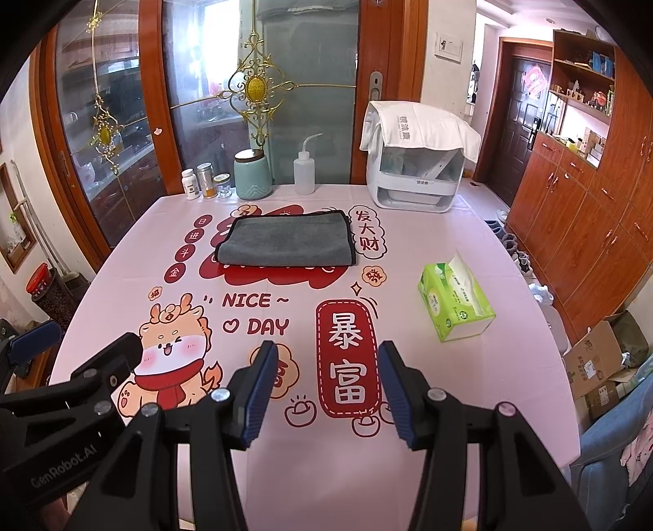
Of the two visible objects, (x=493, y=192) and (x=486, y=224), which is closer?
(x=486, y=224)

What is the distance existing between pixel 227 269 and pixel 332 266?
0.221 m

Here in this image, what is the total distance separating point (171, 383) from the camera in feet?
1.060

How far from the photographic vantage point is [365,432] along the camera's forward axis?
0.965 ft

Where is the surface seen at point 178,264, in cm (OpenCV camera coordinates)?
(-35.0, -3.9, 51.1)

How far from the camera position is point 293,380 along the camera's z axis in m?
0.347

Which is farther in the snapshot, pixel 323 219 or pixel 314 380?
pixel 323 219

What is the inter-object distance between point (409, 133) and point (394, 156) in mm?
86

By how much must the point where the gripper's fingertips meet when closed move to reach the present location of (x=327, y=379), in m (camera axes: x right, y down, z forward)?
(-0.001, 0.109, 0.220)

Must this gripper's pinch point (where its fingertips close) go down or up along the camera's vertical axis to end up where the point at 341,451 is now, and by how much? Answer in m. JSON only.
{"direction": "down", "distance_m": 0.190}

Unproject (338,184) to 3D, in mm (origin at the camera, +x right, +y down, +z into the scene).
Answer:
(37, -335, 821)

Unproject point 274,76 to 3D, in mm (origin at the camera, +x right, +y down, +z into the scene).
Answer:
(-152, -593, 532)

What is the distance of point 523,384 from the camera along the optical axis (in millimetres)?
320

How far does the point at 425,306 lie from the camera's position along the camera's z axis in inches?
17.39

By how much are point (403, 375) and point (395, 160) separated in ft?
2.000

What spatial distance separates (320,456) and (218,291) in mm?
348

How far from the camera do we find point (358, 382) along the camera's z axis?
346mm

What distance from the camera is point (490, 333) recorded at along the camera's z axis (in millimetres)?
398

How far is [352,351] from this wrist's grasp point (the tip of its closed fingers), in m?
0.266

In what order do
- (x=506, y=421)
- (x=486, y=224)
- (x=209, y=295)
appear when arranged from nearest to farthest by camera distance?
(x=506, y=421), (x=209, y=295), (x=486, y=224)

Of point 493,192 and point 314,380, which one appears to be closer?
point 314,380

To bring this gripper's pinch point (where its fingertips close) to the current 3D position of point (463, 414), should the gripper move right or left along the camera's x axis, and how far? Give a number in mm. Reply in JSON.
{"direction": "right", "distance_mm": 46}

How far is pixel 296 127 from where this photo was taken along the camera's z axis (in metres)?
0.670

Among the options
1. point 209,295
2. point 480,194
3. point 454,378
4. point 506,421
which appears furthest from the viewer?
point 480,194

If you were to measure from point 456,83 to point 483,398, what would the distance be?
32.09 inches

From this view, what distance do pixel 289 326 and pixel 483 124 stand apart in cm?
340.1

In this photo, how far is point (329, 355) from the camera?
37.7cm
